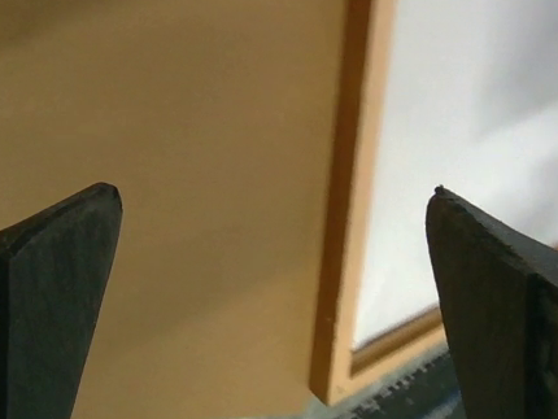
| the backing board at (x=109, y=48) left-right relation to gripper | left |
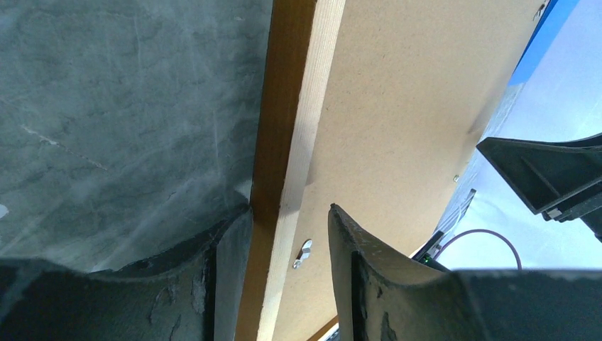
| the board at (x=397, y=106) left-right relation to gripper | right |
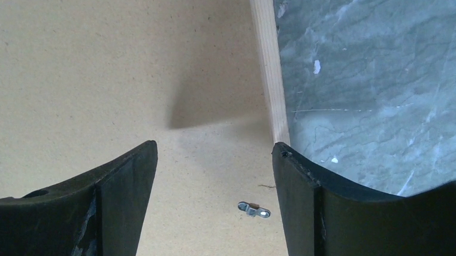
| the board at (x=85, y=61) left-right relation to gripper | left |
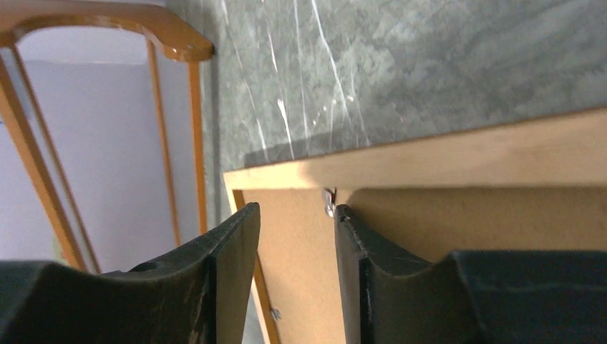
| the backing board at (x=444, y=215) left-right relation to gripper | right |
